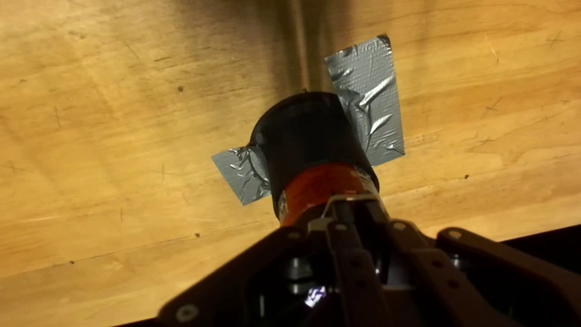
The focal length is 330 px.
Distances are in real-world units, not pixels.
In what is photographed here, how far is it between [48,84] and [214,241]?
215 millimetres

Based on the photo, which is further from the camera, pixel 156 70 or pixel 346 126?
pixel 346 126

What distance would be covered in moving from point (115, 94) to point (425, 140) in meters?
0.267

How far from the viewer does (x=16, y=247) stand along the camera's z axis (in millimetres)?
328

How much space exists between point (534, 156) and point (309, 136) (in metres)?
0.274

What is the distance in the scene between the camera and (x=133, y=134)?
0.263m

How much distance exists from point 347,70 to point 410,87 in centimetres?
5.9

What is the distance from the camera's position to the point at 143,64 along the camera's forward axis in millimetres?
227

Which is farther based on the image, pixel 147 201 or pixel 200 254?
pixel 200 254

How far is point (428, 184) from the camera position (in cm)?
36.0

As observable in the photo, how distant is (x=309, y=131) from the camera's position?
0.784 feet

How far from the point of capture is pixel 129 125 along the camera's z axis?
257 mm

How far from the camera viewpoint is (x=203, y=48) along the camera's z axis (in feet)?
0.743

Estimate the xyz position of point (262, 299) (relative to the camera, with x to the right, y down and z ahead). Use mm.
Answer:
(-9, 41, 103)

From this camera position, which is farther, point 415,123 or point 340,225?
point 415,123

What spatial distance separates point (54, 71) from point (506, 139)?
39.1cm

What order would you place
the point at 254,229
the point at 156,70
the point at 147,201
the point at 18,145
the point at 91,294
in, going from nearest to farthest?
the point at 156,70 < the point at 18,145 < the point at 147,201 < the point at 254,229 < the point at 91,294

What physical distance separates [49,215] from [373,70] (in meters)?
0.314

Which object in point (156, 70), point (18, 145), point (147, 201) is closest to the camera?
point (156, 70)

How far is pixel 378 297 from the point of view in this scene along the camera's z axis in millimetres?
83

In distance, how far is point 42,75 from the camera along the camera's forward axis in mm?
221

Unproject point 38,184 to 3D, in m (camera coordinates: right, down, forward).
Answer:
(-0.213, 0.016, 0.281)

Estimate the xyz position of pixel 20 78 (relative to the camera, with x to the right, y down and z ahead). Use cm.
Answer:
(-17.9, -5.7, 22.0)
